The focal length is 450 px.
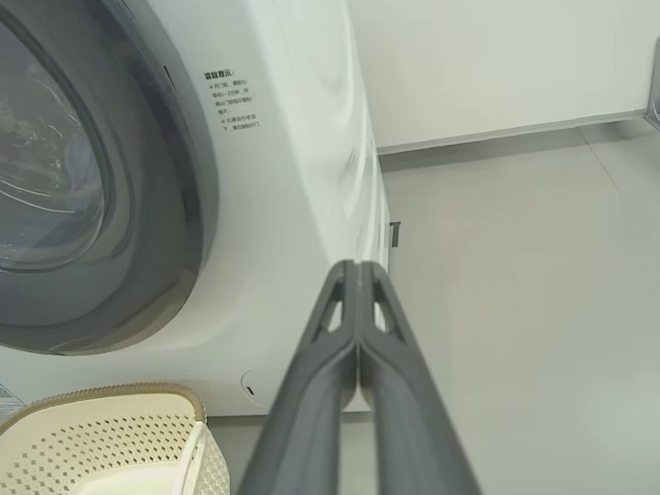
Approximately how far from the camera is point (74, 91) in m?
0.315

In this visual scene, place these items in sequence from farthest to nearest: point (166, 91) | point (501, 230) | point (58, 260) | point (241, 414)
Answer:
point (501, 230)
point (241, 414)
point (58, 260)
point (166, 91)

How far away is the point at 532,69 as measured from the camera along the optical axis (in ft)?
2.734

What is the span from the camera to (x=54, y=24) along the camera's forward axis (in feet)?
0.902

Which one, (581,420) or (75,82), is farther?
(581,420)

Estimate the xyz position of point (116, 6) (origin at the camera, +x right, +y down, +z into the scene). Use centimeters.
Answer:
(-12.4, -14.0, 25.5)

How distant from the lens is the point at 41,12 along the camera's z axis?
0.894 ft

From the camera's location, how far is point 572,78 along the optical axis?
0.838 m

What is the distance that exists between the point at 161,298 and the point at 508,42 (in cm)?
75.4

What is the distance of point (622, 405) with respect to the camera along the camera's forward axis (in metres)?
0.521

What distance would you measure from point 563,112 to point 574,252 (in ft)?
1.077

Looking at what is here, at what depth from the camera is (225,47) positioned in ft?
0.943

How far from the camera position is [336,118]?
0.475 meters

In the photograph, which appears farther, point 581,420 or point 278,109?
point 581,420

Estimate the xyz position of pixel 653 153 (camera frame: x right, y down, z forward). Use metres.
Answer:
(0.645, -0.189, 0.876)

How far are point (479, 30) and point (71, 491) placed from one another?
3.100 ft

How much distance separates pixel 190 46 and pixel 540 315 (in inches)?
22.71
